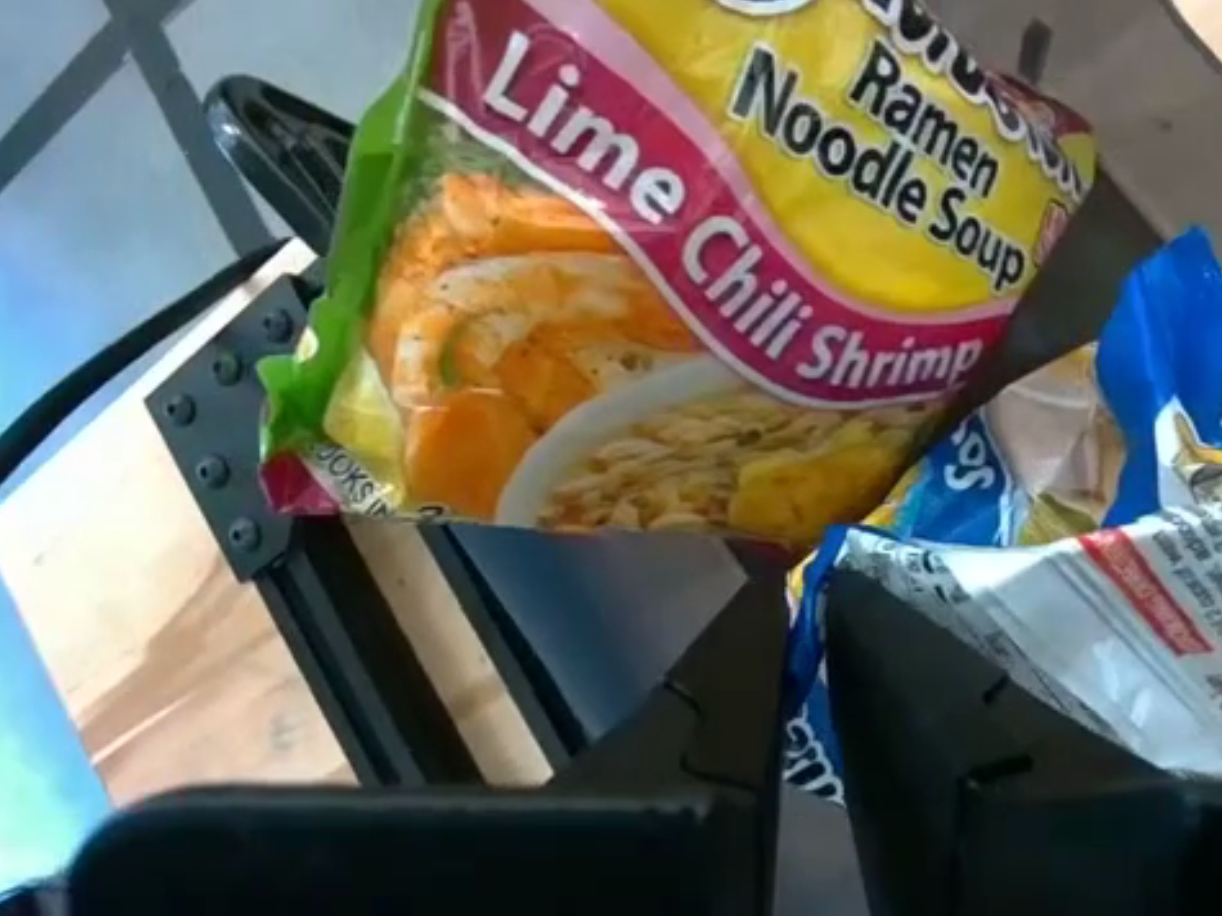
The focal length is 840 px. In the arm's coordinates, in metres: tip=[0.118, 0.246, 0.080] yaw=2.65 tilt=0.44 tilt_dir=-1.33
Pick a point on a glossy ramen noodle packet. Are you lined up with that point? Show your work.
Glossy ramen noodle packet: at (711, 199)
Going straight down, the gripper lands at: (889, 530)
Gap right in the image ≈ -0.010 m
Gap up in the image ≈ 0.051 m
Image right, in the arm's axes = (cos(yaw), sin(yaw)) = (cos(2.65), sin(2.65)) = (-0.882, 0.472)
Image up, in the arm's axes = (-sin(yaw), cos(yaw)) = (-0.472, -0.882)
Move = gap right × image right + gap up × image up = -0.010 × (-0.882, 0.472) + 0.051 × (-0.472, -0.882) = (-0.015, -0.050) m
New position = tip + move = (0.118, 0.246) + (-0.015, -0.050) = (0.103, 0.196) m
Length of the move = √((-0.015)² + (-0.050)²) = 0.052 m
Lined up (within 0.02 m)? 0.052 ≥ 0.02, so no
